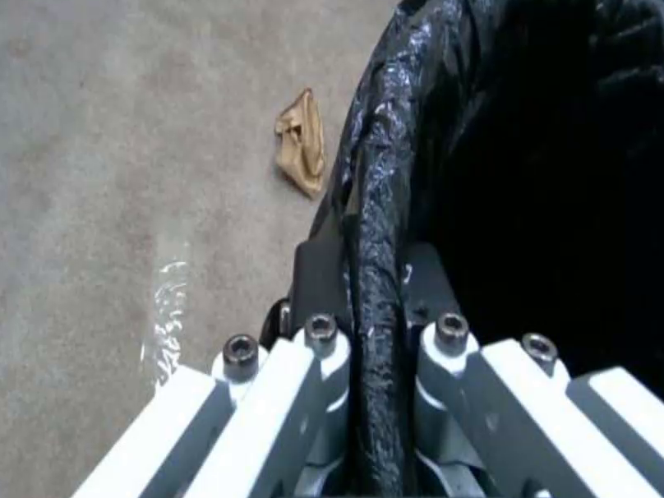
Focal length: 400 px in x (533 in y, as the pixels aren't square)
Q1. how far is the point at x=350, y=412 from the point at x=442, y=47 in real life
[inches]
A1. 3.5

Q2. how far is the point at x=154, y=247 from the point at x=6, y=293 in real life
[inches]
A2. 6.4

Q3. how far is the point at x=144, y=209 from the point at x=125, y=278 in real life
[inches]
A3. 3.6

Q4. what is distance of the point at x=154, y=247 to the camera
[inches]
A4. 21.0

